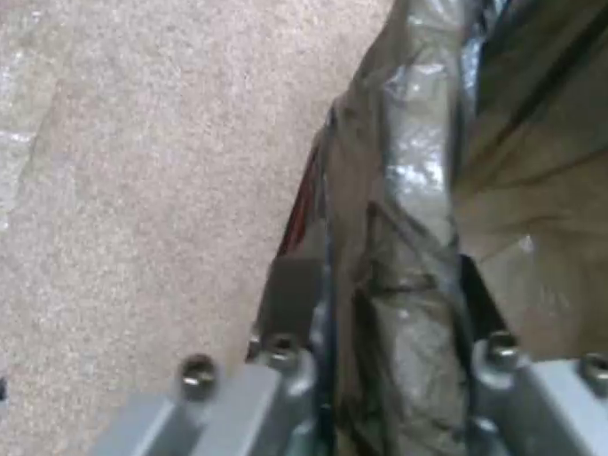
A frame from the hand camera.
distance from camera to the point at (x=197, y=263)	0.30 m
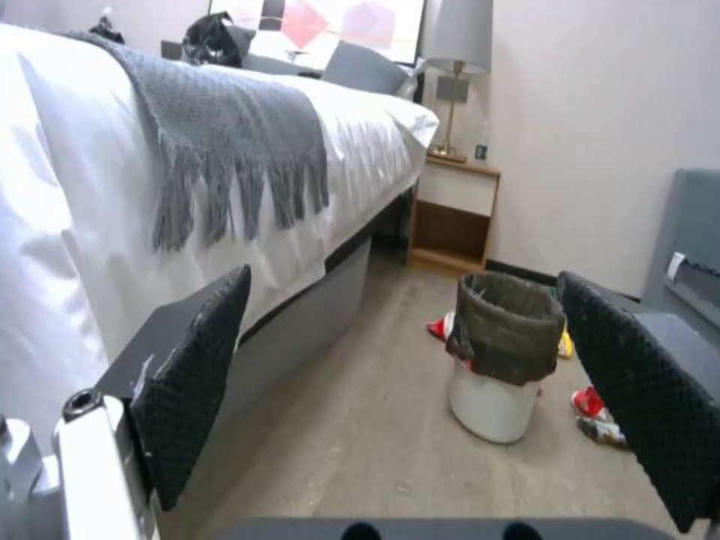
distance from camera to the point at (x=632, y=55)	1.73 m
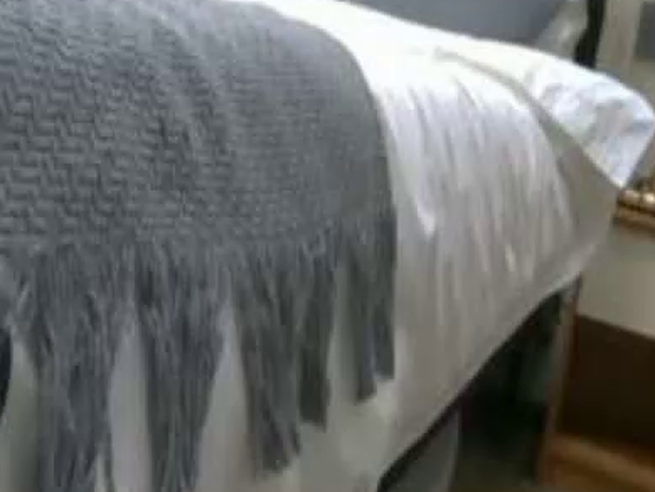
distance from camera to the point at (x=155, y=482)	0.35 m
